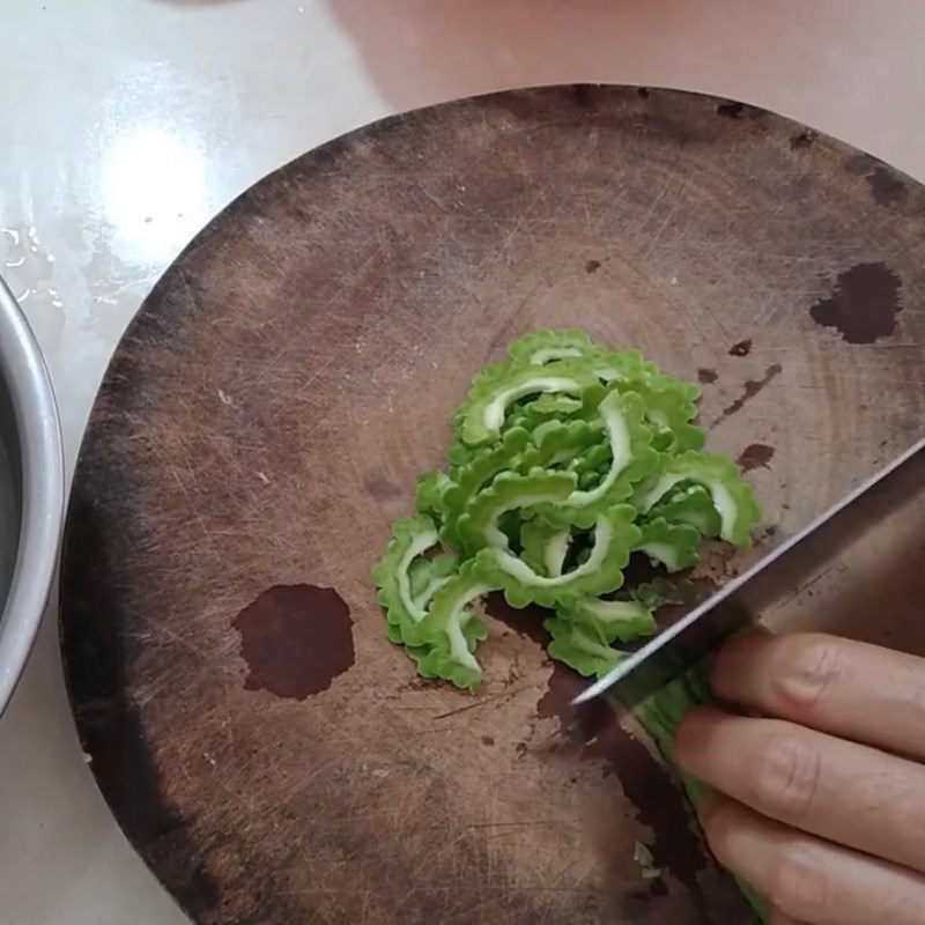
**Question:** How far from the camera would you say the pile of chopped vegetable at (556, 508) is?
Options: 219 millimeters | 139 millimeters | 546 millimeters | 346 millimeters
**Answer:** 346 millimeters

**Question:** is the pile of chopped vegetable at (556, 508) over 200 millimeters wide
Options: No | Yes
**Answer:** No

